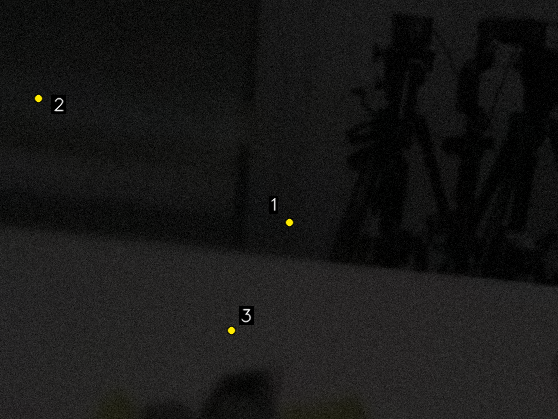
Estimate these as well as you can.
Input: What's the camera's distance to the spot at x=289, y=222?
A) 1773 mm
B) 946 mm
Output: A)
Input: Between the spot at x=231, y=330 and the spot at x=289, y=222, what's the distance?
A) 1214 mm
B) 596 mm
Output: A)
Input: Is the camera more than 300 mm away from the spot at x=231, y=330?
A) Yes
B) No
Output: A)
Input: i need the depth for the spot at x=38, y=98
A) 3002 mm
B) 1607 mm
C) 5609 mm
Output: B)
